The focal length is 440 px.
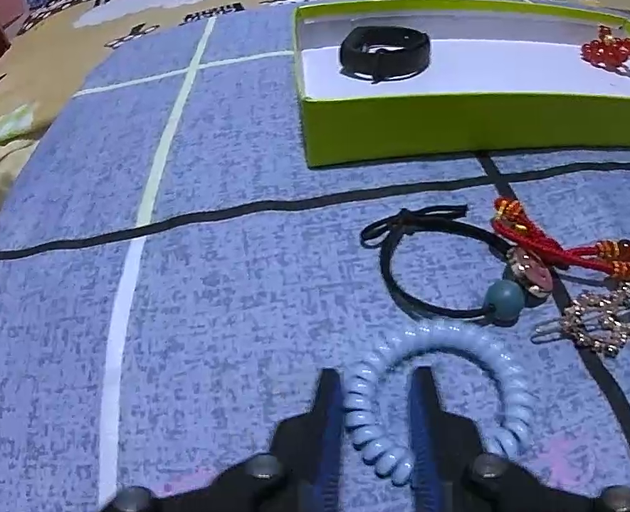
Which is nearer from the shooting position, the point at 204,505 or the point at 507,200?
the point at 204,505

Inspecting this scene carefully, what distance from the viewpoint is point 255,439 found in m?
0.12

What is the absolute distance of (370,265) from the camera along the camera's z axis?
0.506ft

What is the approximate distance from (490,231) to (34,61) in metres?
0.80

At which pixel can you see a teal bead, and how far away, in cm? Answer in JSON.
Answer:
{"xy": [504, 301], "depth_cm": 12.9}

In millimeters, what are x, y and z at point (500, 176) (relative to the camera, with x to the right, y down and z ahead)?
(81, -36, 180)

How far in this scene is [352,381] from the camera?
123 millimetres

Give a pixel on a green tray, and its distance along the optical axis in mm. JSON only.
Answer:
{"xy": [522, 124], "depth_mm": 179}

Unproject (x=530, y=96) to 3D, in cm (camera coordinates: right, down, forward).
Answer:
(9.3, -7.2, 16.8)

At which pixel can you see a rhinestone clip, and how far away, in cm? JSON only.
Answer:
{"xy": [615, 320], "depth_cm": 12.4}

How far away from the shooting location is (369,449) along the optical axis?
109mm

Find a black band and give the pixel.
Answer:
[385,53]

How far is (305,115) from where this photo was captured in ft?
0.57

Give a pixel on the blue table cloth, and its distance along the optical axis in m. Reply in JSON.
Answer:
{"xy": [238, 313], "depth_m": 0.146}

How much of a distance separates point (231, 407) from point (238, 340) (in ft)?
0.08

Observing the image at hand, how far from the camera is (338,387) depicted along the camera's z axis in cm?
11.4

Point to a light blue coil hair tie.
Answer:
(363, 401)

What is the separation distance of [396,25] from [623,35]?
0.661 feet

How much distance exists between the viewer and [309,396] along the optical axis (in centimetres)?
12.4

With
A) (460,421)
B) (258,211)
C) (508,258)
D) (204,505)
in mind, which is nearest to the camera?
(204,505)

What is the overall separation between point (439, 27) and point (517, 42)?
6.5cm

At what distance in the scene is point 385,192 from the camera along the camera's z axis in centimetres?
17.9

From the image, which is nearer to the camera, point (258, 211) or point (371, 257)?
point (371, 257)
